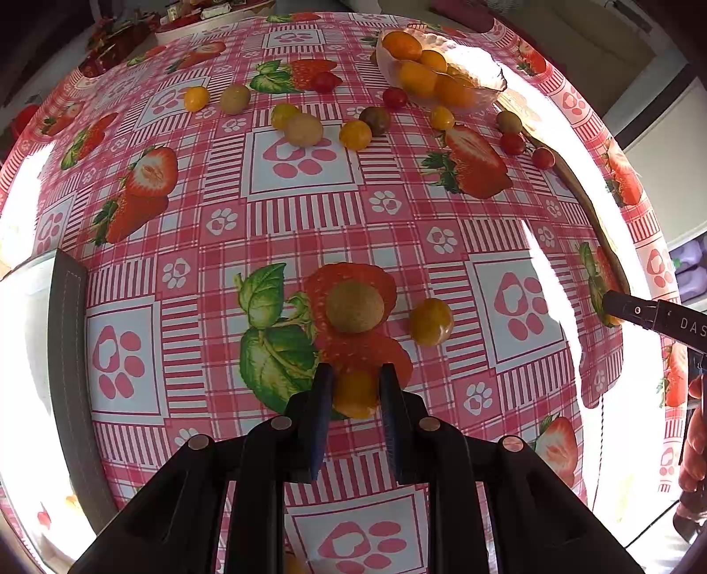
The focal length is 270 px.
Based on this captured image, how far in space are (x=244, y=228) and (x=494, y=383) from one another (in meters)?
0.167

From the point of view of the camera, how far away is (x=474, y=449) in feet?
0.215

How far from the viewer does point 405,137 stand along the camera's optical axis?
0.176m

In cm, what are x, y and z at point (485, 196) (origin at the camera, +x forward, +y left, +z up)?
(17.0, -9.3, 7.5)

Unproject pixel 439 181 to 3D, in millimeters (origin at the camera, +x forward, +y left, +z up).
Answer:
(166, -57, 81)

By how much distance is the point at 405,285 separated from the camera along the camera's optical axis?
0.144 m

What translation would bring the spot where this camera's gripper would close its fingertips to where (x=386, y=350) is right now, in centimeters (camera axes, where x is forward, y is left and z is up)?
(0.3, -1.5, 1.0)

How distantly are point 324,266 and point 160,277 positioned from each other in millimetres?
97

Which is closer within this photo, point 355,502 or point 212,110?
point 355,502

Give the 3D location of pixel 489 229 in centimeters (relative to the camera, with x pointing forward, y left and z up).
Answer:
(16.2, -8.9, 4.8)

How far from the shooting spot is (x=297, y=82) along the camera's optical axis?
0.182 m

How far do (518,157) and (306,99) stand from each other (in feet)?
0.634

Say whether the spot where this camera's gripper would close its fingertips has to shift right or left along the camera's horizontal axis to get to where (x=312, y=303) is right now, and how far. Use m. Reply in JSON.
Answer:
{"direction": "left", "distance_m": 0.022}

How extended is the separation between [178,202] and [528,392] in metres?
0.251

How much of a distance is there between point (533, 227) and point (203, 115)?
28.1cm

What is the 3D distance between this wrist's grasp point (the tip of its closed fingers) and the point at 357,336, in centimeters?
1.8

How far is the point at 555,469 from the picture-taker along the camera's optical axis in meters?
0.125

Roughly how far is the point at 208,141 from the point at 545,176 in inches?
11.48

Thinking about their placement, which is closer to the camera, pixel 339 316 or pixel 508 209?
pixel 339 316

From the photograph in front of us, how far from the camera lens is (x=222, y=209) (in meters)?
0.142

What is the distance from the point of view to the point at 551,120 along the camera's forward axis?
227 mm

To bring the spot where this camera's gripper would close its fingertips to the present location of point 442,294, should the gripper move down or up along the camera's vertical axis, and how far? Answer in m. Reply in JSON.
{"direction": "up", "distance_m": 0.039}

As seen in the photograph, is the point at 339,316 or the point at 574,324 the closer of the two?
the point at 339,316

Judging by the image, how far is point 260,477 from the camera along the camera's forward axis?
5.2 cm

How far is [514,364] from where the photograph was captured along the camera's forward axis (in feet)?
0.463
